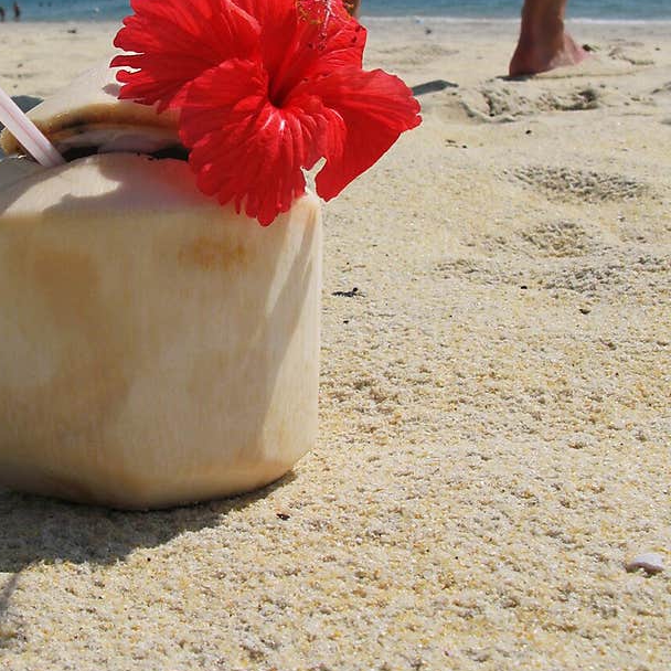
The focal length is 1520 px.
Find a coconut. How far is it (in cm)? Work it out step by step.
Pixel: (128, 316)
Endpoints: (33, 110), (231, 493)
Span in pixels = sqrt((231 - 33)**2 + (493 - 110)**2) = 431 px
Actual span ~ 13.9 cm
Distance = focal length * actual span / span in pixels = 1520 * 13.9 / 431 = 49.0 cm
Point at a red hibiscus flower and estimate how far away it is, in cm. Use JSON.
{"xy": [259, 77], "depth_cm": 47.6}
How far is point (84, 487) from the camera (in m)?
0.500
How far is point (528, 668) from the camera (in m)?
0.413
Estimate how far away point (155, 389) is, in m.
0.482
